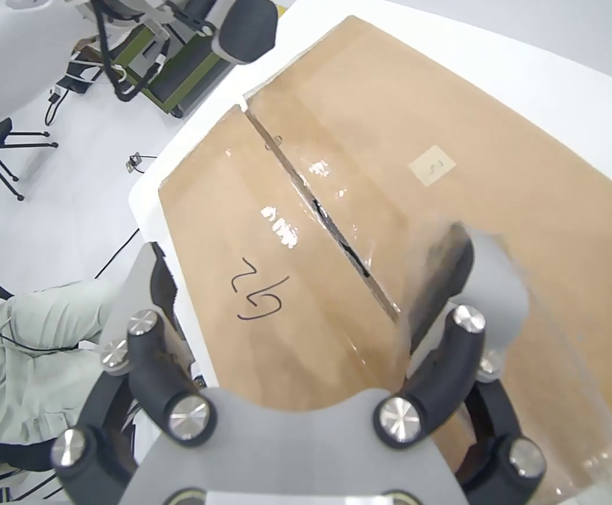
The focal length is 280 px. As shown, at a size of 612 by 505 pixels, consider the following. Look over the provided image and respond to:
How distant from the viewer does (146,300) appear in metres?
0.090

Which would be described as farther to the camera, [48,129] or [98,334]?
[48,129]

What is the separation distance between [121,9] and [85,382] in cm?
79.4

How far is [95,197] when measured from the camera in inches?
69.28

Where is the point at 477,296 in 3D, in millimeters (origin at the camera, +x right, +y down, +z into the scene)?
(49, 13, 79)

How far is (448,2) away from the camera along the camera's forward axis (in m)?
1.142

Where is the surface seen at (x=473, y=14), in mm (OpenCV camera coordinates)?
(749, -1056, 1071)

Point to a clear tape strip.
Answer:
[584, 427]

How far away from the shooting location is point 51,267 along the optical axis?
1.742 meters

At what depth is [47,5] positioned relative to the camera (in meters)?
0.202

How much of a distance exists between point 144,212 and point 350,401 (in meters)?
0.583

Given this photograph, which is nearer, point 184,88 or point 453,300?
point 453,300

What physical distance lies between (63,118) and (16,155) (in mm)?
797

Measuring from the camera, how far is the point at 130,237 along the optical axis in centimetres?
149.6

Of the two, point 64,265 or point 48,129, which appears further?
point 48,129

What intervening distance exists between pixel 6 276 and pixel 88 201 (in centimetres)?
99.4

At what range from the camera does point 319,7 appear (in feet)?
1.489

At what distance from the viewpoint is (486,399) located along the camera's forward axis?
0.075m
